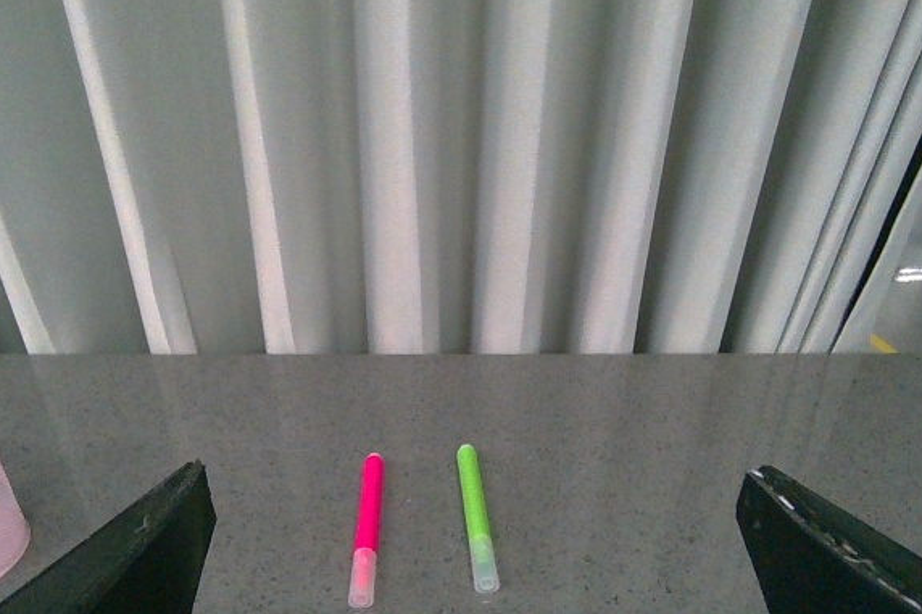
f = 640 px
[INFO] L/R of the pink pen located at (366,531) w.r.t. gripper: Left.
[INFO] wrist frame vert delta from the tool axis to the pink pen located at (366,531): Down: 10 inches.
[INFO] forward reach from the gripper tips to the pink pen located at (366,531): 9 inches.
